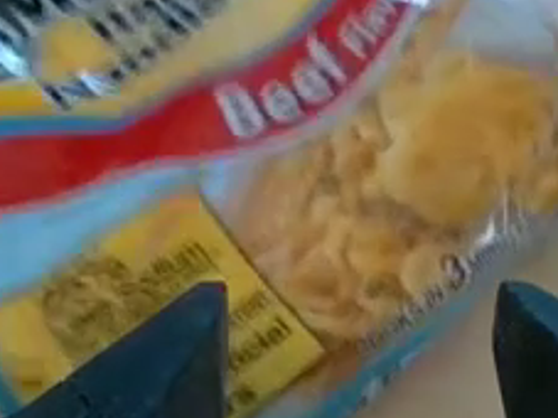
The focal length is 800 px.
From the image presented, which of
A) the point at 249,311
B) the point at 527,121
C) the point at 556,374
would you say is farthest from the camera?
the point at 527,121

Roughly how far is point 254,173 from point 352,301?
0.027m

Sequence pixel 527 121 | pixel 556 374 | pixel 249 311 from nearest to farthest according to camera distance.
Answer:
1. pixel 556 374
2. pixel 249 311
3. pixel 527 121

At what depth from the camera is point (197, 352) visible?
3.33 inches

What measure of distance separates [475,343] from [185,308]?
76 millimetres

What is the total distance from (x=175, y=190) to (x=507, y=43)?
71 millimetres

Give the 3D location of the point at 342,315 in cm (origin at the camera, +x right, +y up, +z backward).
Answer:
(1.0, -1.6, -12.4)

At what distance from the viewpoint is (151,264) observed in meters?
0.124

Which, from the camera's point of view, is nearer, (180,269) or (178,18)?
(180,269)

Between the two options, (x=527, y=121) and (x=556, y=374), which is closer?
(x=556, y=374)

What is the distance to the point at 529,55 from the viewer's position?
0.495 ft

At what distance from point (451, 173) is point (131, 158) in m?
0.054

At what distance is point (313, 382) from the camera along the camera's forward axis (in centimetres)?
12.3

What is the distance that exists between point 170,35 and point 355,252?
2.12 inches

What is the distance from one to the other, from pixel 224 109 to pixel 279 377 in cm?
4.7

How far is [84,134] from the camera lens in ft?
0.442

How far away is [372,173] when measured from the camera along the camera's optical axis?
0.445 ft

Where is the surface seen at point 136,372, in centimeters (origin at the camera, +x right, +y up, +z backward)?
(-1.4, -1.6, -7.8)

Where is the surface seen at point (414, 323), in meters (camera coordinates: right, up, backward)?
(0.022, -0.018, -0.129)

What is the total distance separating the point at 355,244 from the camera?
0.129m

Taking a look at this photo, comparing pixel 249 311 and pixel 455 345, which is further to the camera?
pixel 455 345

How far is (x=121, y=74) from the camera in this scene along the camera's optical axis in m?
0.142

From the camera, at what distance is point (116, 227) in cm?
12.6
